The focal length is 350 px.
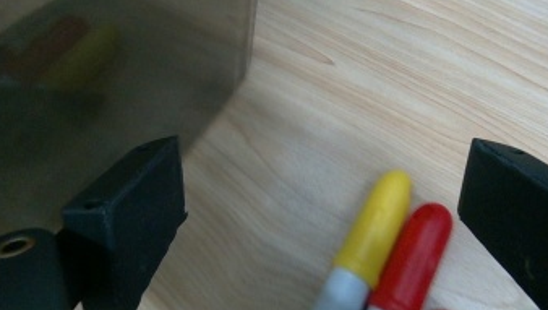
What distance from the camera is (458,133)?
165 mm

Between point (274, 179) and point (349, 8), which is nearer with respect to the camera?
point (274, 179)

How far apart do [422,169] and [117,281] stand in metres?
0.132

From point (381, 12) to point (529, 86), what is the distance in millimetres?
90

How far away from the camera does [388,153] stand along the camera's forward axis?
0.159 m

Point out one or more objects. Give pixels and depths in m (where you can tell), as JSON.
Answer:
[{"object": "markers", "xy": [385, 239], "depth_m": 0.126}, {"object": "box wall", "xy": [89, 51]}]

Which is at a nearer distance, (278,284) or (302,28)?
(278,284)

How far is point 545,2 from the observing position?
0.212m

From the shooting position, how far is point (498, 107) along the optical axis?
172mm

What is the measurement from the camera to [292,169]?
0.506ft

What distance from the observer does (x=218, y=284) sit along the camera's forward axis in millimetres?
132

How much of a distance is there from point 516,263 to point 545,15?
0.207 meters

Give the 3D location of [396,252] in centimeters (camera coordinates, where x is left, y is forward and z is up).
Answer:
(-4.4, 12.7, -3.5)

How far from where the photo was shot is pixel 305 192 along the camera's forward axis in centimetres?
15.0

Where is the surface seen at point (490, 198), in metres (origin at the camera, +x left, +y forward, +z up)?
(-0.050, 0.080, -0.010)

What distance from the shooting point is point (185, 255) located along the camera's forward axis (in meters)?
0.137

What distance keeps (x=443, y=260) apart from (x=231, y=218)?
0.281 ft

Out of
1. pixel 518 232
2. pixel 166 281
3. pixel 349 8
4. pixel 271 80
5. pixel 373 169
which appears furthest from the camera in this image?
pixel 349 8
